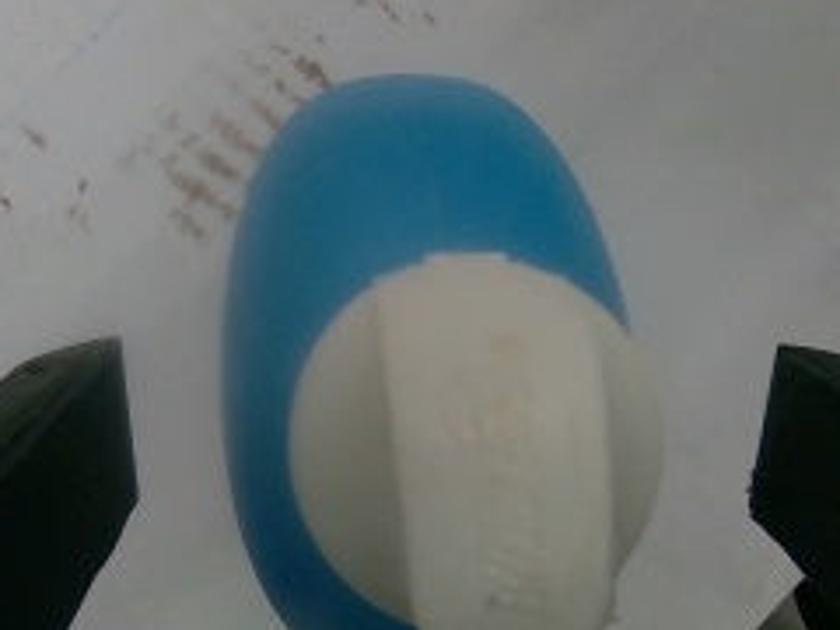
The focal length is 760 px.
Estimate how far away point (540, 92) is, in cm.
25.9
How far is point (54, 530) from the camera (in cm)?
7.9
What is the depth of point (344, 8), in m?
0.258
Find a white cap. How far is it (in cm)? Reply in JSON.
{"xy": [481, 435], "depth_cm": 5.6}
